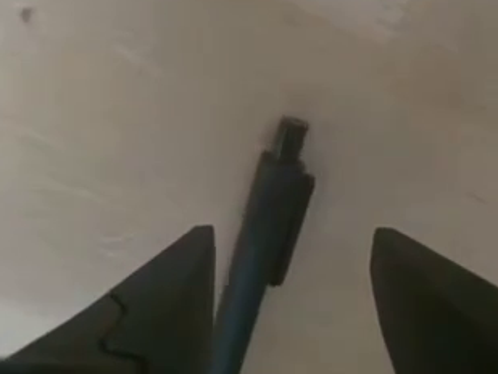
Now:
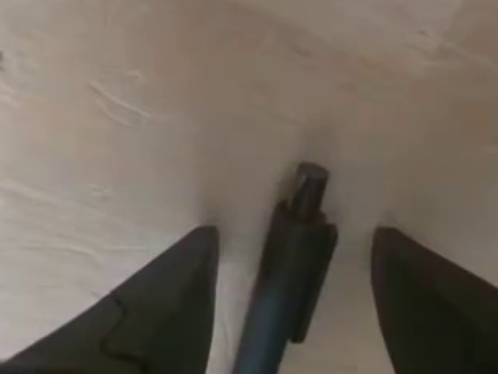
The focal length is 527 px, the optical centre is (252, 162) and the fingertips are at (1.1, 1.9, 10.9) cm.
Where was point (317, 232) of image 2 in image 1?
[297, 181]
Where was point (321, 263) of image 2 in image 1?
[299, 210]
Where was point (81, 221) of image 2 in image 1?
[87, 167]
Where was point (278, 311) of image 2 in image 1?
[258, 255]
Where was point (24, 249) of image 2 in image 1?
[33, 191]
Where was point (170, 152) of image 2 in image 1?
[171, 104]
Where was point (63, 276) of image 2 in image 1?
[66, 219]
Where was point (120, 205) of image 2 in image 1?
[123, 152]
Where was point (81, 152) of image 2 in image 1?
[92, 101]
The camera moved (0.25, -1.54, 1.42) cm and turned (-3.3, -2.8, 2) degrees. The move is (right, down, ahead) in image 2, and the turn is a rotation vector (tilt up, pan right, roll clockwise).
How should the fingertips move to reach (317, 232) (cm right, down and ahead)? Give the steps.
In image 1: (297, 181)
Lens distortion: small
Corrected for the turn = (297, 181) rotated by (3.3, 2.8, -2) degrees = (323, 149)
Shift in y = 149 - 232 = -83 px
Pixels from centre = 149 - 162 = -13 px
Depth = (focal length * move down - pixels from centre * move ahead) / shift = (527 * (-1.54) - (-13) * 1.42) / (-83) = (-811.58 - (-18.46)) / (-83) = -793.12 / (-83) = 9.6 cm
Right of the camera = (x - centre x) * depth / focal length = (317 - 252) * 9.6 / 527 = 1.2 cm
Down from the camera = (y - centre y) * depth / focal length = (232 - 162) * 9.6 / 527 = 1.3 cm
Offset = (right, down, depth) - fingertips = (1.2, 1.3, 9.6) - (1.1, 1.9, 10.9) = (0.1, -0.6, -1.3) cm
Between the fingers? maybe
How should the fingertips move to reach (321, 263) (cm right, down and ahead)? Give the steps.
In image 1: (299, 210)
Lens distortion: small
Corrected for the turn = (299, 210) rotated by (3.3, 2.8, -2) degrees = (326, 178)
Shift in y = 178 - 263 = -85 px
Pixels from centre = 178 - 162 = 16 px
Depth = (focal length * move down - pixels from centre * move ahead) / shift = (527 * (-1.54) - 16 * 1.42) / (-85) = (-811.58 - 22.72) / (-85) = -834.3 / (-85) = 9.8 cm
Right of the camera = (x - centre x) * depth / focal length = (321 - 252) * 9.8 / 527 = 1.3 cm
Down from the camera = (y - centre y) * depth / focal length = (263 - 162) * 9.8 / 527 = 1.9 cm
Offset = (right, down, depth) - fingertips = (1.3, 1.9, 9.8) - (1.1, 1.9, 10.9) = (0.2, 0.0, -1.1) cm
Between the fingers? yes
